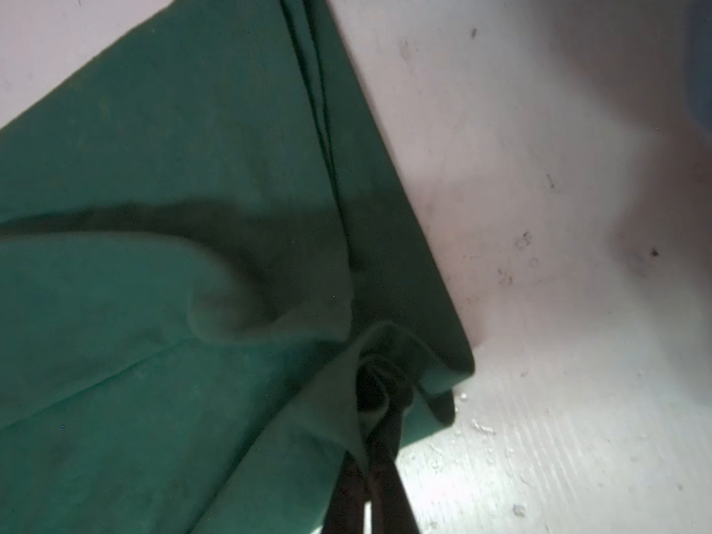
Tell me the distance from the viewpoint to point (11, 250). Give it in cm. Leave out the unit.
18
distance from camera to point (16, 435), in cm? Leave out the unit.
20
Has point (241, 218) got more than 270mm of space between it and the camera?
nope
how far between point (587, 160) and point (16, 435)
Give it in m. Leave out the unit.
0.30
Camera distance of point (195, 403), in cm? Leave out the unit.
16
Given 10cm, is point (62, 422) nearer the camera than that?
nope
